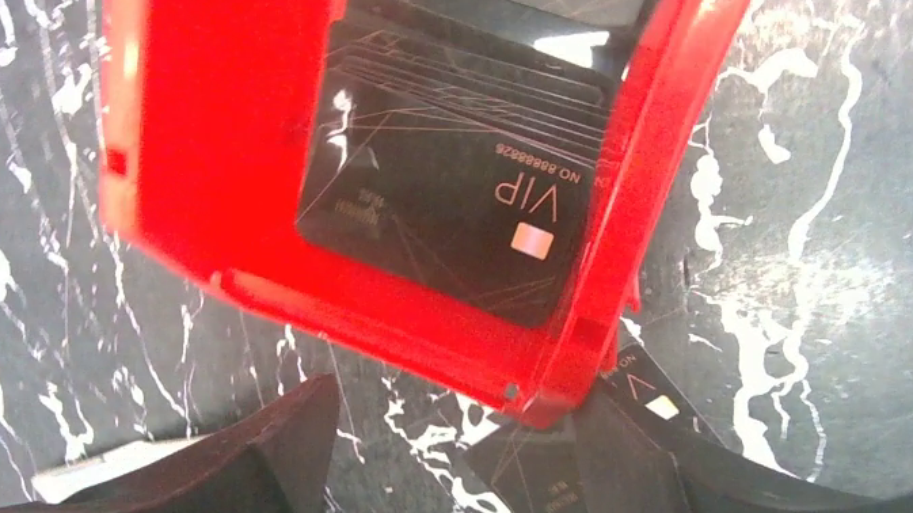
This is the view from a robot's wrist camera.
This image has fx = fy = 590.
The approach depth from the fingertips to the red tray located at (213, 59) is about 56 millimeters.
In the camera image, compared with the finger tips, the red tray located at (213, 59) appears higher.
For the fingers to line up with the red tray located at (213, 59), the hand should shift 57 millimeters left.
